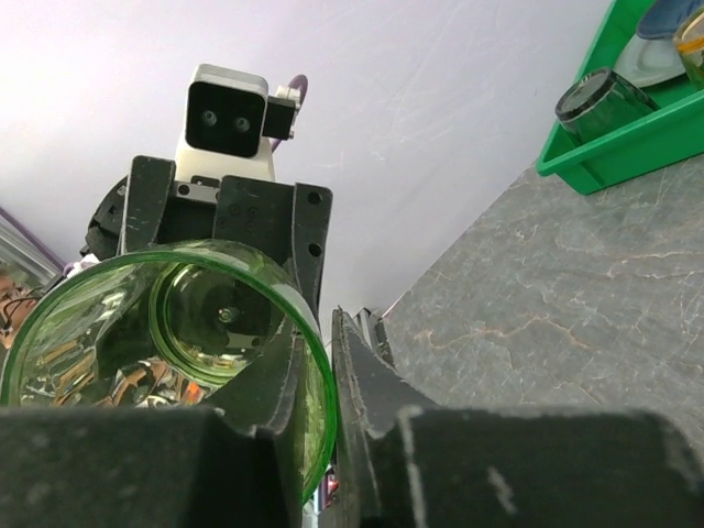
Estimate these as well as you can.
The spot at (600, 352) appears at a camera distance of 38.0 cm.
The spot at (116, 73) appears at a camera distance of 66.7 cm.
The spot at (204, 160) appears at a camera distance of 26.2 cm.
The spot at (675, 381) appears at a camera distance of 31.8 cm.
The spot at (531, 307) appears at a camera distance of 48.3 cm.
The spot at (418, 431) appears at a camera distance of 3.4 cm.
